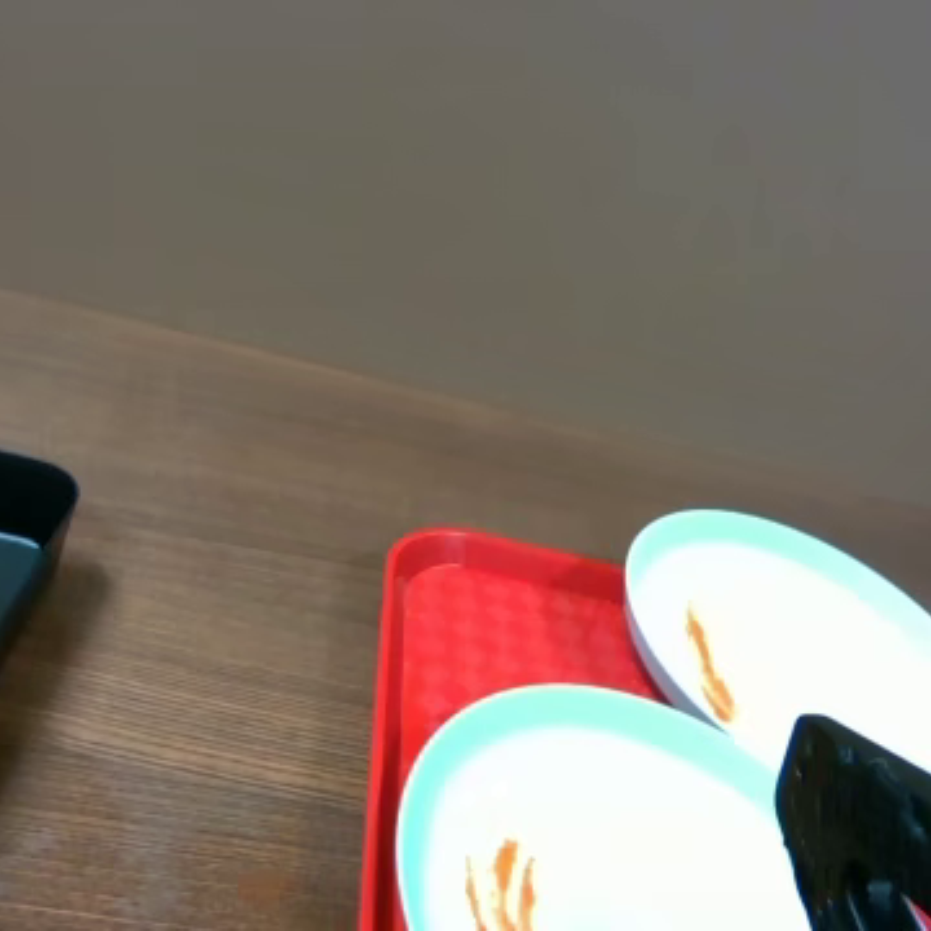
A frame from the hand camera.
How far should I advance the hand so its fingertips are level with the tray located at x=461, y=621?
0.252m
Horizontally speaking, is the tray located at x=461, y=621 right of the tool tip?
Yep
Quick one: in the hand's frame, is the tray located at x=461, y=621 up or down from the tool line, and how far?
0.166m down
